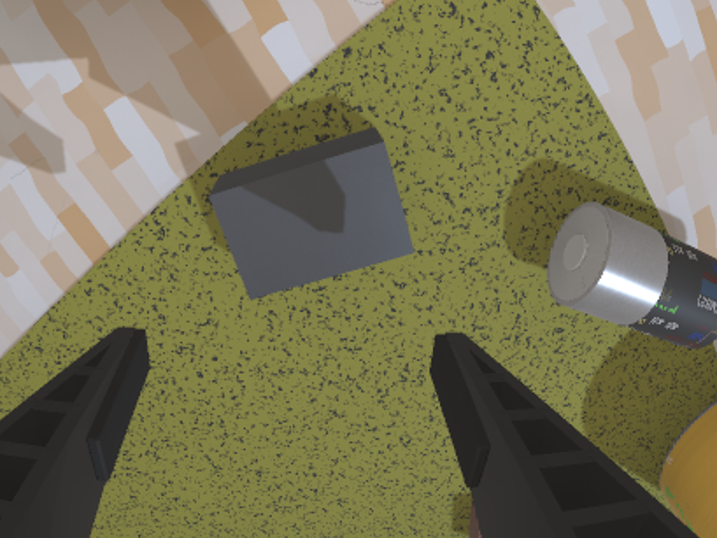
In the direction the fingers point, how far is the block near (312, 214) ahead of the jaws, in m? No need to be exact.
I'd say 0.04 metres.
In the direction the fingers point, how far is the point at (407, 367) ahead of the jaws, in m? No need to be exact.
I'd say 0.06 metres.
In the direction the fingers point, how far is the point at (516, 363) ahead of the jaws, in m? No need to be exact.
I'd say 0.06 metres.
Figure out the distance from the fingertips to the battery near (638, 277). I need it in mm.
It's 103 millimetres.
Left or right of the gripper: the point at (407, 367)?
Right, I think.
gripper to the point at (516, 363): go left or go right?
Should be right.
